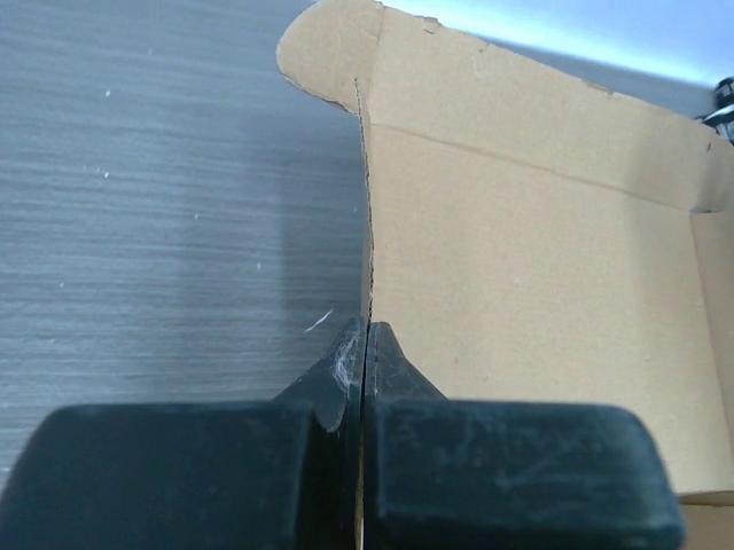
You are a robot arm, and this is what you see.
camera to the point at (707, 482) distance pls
That's 26.1 centimeters.
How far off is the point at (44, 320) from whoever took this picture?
The point at (44, 320) sits about 25.6 centimeters away.
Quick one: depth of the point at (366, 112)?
Depth: 23.6 centimeters.
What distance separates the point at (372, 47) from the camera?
The camera is 22.9 centimeters from the point at (372, 47).
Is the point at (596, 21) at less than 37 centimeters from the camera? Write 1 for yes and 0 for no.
0
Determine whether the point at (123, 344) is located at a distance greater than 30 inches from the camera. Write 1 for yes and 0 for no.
0
